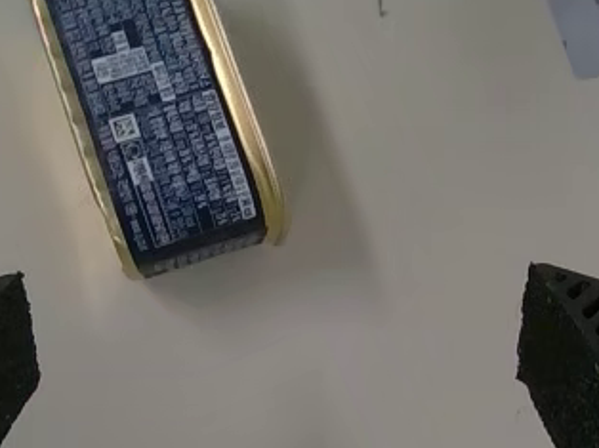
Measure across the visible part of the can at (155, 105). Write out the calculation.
True span ~ 5.0 cm
Opposite edges: (72, 134), (240, 76)
Span in the image = sqrt((240 - 72)**2 + (134 - 76)**2) = 178 px
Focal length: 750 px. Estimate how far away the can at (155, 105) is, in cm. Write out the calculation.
Depth = focal length * true span / span in the image = 750 * 5.0 / 178 = 21.1 cm
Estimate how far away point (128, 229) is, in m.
0.211
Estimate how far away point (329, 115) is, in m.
0.281
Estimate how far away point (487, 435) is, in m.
0.275
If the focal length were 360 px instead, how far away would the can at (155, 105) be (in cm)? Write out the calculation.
Depth = focal length * true span / span in the image = 360 * 5.0 / 178 = 10.1 cm
